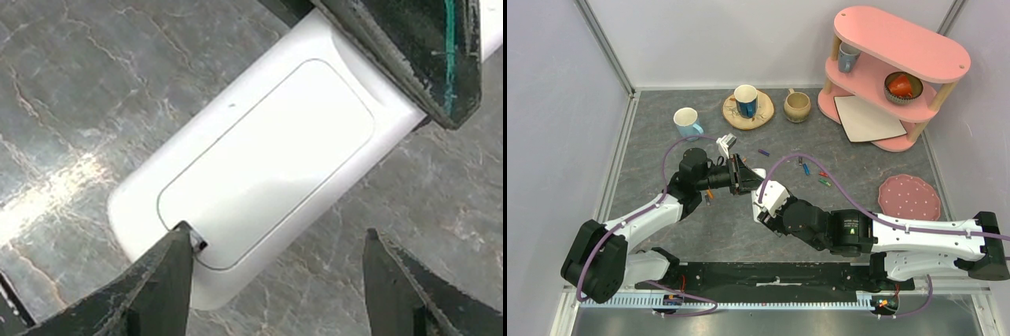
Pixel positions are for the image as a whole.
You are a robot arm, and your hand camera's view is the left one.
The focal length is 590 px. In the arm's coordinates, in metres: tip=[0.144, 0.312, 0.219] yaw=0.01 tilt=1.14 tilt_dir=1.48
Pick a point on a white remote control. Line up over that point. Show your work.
White remote control: at (285, 149)
Going straight down, the gripper lands at: (266, 249)
Gap right in the picture ≈ 0.003 m
Gap up in the picture ≈ 0.026 m
Picture right, in the arm's axes = (cos(yaw), sin(yaw)) = (cos(0.01), sin(0.01)) = (1.000, 0.010)
Picture up, in the arm's axes = (-sin(yaw), cos(yaw)) = (-0.010, 1.000)
Move = gap right · picture right + gap up · picture up = 0.003 · (1.000, 0.010) + 0.026 · (-0.010, 1.000) = (0.003, 0.026) m
New position = tip + move = (0.144, 0.312) + (0.003, 0.026) = (0.147, 0.338) m
Distance to move = √(0.003² + 0.026²) = 0.026 m
Lined up before the move (within 0.02 m)? 0.026 ≥ 0.02, so no
